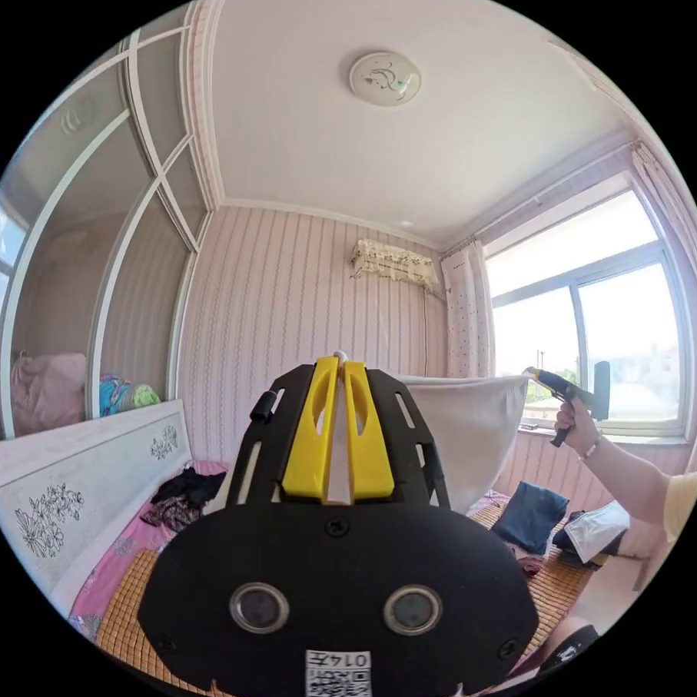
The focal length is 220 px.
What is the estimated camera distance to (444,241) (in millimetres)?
2311

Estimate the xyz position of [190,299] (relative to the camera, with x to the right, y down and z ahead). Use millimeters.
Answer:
(-1295, -417, 1472)

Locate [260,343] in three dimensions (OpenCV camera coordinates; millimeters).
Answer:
(-688, -47, 1621)

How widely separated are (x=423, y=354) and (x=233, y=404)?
1.773 m

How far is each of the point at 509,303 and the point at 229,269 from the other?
2.704 m

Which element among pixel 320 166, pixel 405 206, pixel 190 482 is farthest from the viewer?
pixel 405 206

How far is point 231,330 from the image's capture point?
155.8 centimetres

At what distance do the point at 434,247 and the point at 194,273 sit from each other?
8.373ft

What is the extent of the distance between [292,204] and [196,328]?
1433mm

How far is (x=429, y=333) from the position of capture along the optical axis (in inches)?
84.22

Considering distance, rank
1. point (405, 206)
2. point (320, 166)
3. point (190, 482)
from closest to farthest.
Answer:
point (190, 482)
point (320, 166)
point (405, 206)

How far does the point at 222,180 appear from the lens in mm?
1328

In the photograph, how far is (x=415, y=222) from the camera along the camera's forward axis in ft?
6.657

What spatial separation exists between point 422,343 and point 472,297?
703 mm

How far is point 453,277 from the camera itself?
217.6 cm

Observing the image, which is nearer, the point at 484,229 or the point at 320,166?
the point at 320,166

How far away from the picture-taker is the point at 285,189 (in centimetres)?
159.6

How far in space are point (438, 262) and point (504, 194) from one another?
1.095m

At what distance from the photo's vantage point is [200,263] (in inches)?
60.05

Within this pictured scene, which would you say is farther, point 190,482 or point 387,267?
point 387,267

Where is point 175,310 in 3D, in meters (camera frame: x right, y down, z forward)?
(-1.359, -0.318, 1.368)

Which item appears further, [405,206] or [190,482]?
[405,206]

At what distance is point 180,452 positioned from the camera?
1146 millimetres
